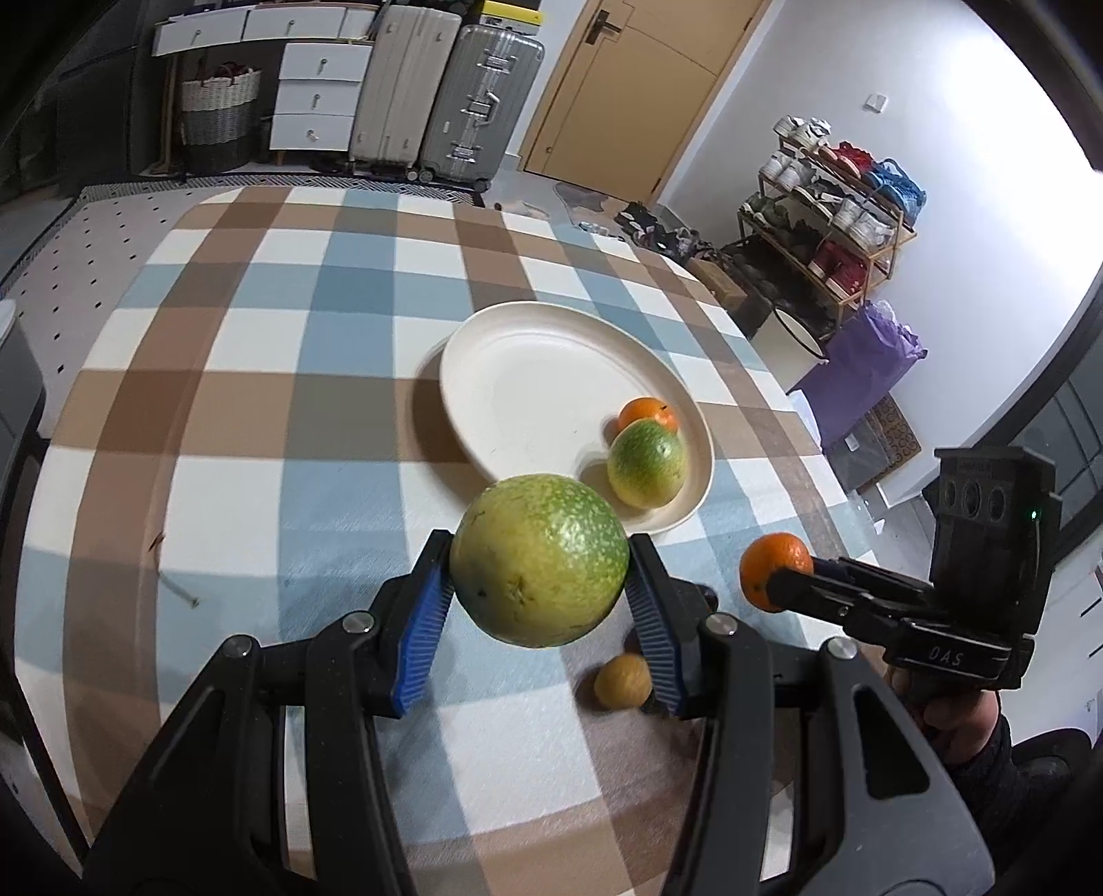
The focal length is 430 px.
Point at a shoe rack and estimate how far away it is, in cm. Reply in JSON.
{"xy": [879, 262], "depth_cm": 109.3}
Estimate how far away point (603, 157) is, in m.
2.037
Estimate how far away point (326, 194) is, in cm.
37.9
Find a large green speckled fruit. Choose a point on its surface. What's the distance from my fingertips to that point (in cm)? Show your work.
Where the fingertips would meet: at (539, 542), depth ≈ 13.1 cm
Large green speckled fruit: at (538, 561), depth ≈ 9.3 cm
Forward = object depth - fingertip depth = 9.3 - 13.1 = -3.8 cm
Right of the fingertips ≈ 0.0 cm
Down from the fingertips ≈ -0.6 cm
Distance = √(forward² + right² + down²) = √((-3.8)² + 0.0² + (-0.6)²) = 3.8 cm
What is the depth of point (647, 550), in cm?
10.8
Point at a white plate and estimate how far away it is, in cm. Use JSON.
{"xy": [538, 380], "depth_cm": 29.9}
